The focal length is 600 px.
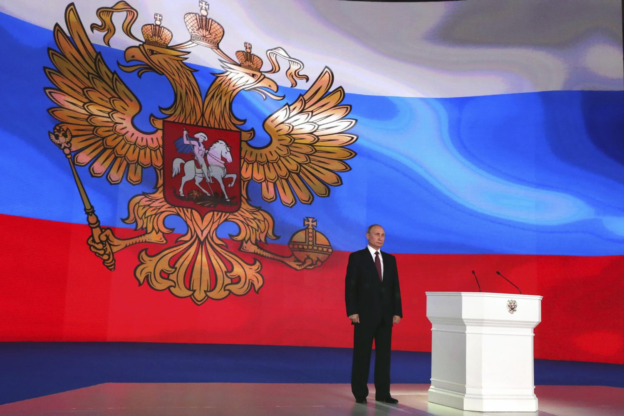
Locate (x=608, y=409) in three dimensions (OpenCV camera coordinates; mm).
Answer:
(2027, 1379, 4078)

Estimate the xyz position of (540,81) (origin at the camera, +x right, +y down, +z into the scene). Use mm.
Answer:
(3626, -2006, 9461)

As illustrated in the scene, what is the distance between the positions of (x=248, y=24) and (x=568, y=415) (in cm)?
758

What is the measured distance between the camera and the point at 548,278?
29.0 ft

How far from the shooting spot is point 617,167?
883 centimetres

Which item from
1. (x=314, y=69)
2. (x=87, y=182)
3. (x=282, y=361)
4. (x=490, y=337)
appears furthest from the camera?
(x=314, y=69)

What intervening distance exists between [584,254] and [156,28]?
711 cm

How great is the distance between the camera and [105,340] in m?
8.00

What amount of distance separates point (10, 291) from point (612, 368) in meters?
7.61

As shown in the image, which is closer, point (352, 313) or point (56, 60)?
point (352, 313)

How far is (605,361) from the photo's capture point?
837 cm

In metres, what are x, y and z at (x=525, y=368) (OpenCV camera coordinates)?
(1.37, 1.03, 3.82)

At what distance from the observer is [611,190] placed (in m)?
8.78

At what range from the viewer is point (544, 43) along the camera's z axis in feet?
31.3

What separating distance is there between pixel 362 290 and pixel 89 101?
575 centimetres

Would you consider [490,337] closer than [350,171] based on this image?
Yes

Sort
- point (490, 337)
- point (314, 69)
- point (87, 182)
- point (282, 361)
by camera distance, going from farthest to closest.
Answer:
point (314, 69), point (87, 182), point (282, 361), point (490, 337)

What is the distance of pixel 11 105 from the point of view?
7.57 m

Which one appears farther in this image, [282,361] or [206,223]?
[206,223]

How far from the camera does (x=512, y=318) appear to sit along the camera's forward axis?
3.81 m

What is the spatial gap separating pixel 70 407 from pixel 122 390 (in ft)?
2.48

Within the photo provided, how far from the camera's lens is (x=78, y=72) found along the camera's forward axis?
322 inches

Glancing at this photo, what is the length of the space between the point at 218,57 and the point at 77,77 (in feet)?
6.92
